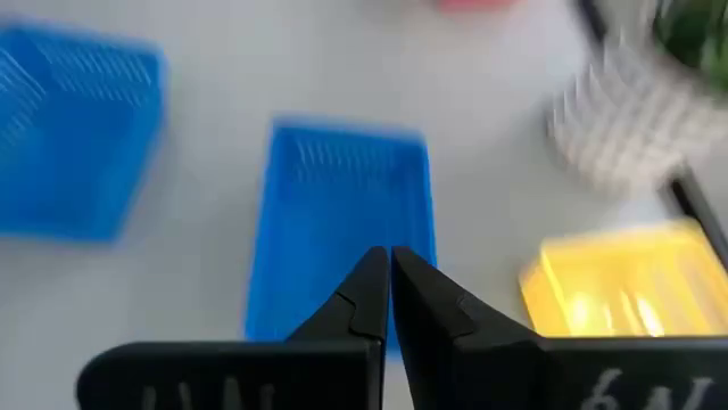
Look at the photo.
How much space is there between your fingertips and the blue basket at [80, 83]? I need it in mm. A rough figure will do. 314 millimeters
